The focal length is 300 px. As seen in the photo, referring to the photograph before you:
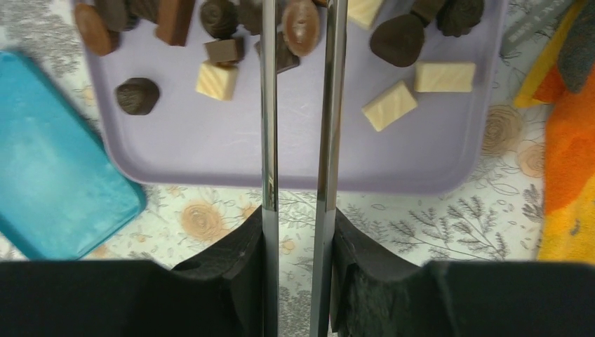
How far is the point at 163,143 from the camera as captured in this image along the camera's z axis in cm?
27.0

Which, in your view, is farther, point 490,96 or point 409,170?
point 409,170

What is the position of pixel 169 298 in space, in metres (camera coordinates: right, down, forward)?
(-0.016, 0.016, 0.037)

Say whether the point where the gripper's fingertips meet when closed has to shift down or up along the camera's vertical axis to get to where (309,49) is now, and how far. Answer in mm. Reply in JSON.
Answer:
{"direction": "up", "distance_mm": 102}

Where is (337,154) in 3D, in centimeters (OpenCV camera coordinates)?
(1.2, -0.5, 9.6)

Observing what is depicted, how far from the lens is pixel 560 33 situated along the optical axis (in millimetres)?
191

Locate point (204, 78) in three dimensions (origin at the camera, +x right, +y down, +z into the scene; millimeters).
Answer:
(-72, -70, 227)

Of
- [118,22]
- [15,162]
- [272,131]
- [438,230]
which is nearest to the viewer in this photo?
[272,131]

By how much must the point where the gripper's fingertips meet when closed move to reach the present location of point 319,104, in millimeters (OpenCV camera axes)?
(16, -70, 86)

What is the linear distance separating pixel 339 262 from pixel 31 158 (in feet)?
1.16

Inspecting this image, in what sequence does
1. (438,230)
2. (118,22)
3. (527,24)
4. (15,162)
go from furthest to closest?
1. (15,162)
2. (438,230)
3. (118,22)
4. (527,24)

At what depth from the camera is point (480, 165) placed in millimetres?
234

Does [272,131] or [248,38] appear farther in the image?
[248,38]

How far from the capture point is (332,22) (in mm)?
92

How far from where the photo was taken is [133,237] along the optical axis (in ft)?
1.05

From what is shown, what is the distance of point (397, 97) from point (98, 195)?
0.29 metres

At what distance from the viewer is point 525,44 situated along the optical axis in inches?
7.90

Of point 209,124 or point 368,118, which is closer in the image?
point 368,118

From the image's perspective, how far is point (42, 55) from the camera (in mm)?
262

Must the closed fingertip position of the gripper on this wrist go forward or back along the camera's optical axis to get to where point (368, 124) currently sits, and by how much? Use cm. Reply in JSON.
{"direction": "forward", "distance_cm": 8.5}

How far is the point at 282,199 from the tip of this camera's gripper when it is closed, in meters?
0.13

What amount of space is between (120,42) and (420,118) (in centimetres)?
24.5

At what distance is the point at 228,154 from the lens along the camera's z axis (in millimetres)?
263

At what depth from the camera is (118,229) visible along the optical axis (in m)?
0.31

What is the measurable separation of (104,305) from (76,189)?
0.34 m

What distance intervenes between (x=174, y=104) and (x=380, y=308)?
250 millimetres

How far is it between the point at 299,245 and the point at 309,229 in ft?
0.07
